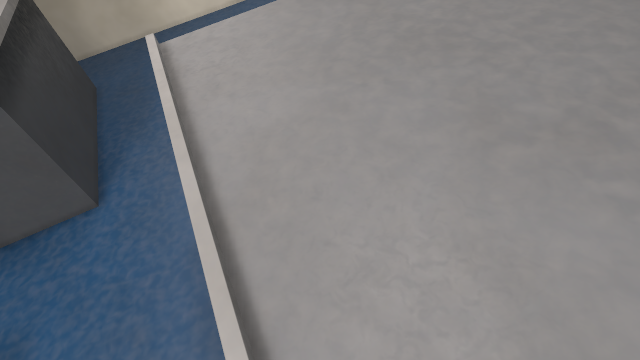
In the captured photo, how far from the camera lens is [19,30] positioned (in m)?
2.11

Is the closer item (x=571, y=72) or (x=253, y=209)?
(x=253, y=209)

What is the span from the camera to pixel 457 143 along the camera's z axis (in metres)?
0.75

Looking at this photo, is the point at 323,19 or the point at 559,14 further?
the point at 323,19

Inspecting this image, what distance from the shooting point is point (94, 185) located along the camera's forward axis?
2164mm

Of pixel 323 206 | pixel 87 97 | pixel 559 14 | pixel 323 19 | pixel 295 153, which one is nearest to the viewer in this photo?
pixel 323 206

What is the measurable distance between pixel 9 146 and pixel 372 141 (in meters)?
1.76

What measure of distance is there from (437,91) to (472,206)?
333 mm

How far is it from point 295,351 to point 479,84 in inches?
26.97

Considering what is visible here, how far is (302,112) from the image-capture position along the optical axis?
2.978 ft

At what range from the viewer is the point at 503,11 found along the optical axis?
3.443 feet

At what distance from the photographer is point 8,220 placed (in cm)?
193.5

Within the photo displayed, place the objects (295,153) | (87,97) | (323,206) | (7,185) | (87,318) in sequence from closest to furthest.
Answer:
(323,206) → (295,153) → (87,318) → (7,185) → (87,97)

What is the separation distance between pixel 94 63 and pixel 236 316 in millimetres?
3575

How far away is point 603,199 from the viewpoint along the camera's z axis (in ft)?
2.01

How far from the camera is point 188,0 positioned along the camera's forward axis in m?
3.49

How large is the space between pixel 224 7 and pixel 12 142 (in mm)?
2495

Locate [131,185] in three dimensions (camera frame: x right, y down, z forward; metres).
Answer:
(-1.073, 0.031, 2.165)

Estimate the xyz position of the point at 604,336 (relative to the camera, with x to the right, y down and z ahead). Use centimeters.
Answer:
(36.1, 19.9, 48.3)

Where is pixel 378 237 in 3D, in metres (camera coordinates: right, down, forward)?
(0.098, 0.097, 0.640)

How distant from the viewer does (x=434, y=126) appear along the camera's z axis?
79.4 centimetres

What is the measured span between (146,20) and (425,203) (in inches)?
142.43
